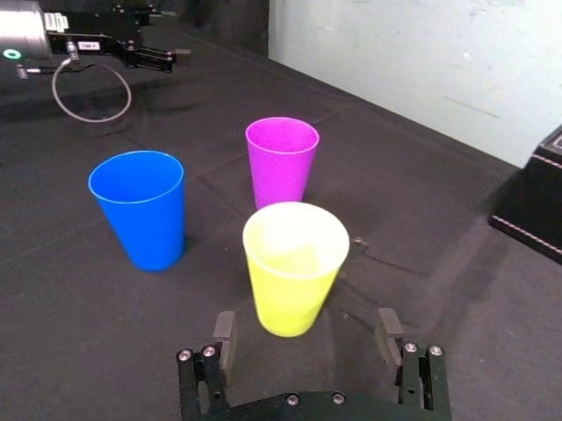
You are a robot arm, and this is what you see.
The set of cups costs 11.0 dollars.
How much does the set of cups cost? The set of cups costs 11.0 dollars.
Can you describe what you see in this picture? Three plastic cups, one blue, one purple and one yellow, stand on a dark cloth-like surface, with gripper fingers at the bottom edge and another robotic device at the upper left.
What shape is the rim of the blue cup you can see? Round, like a circle.
Camera-to-point column 428, row 190 range? I need it in millimeters. 393
What distance is the purple cup at column 281, row 161 from the camera at? I need it in millimeters. 281
What distance is point column 334, row 236 from the camera at? I need it in millimeters. 223
